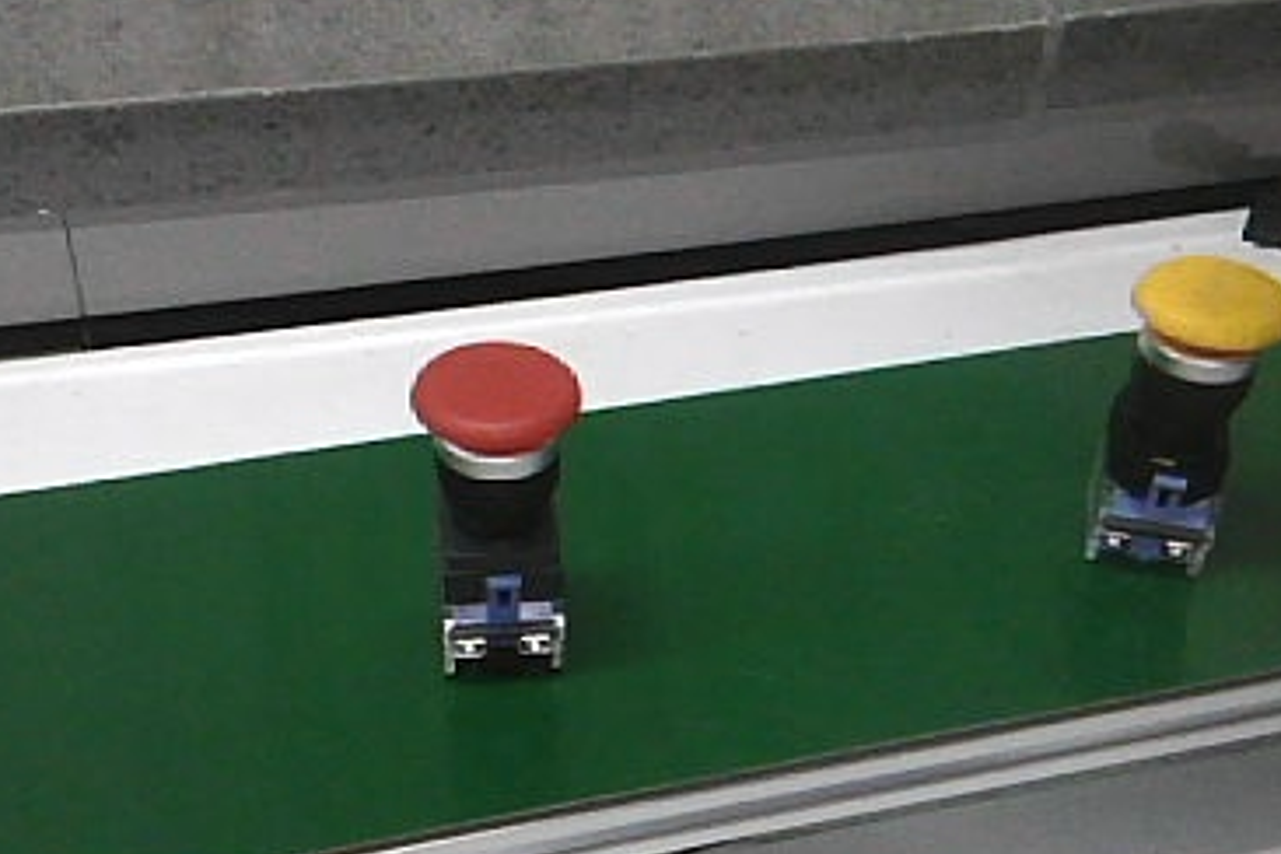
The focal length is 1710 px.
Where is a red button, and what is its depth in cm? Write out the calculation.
Position in the image: (495, 397)
Endpoints: (414, 399), (579, 399)
Size in the image = 579 - 414 = 165 px
True size ≈ 3.6 cm
Distance = focal length · true size / size in the image = 1710 · 3.6 / 165 = 37.3 cm
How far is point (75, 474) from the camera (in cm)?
58.2
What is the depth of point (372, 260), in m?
0.65
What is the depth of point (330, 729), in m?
0.40
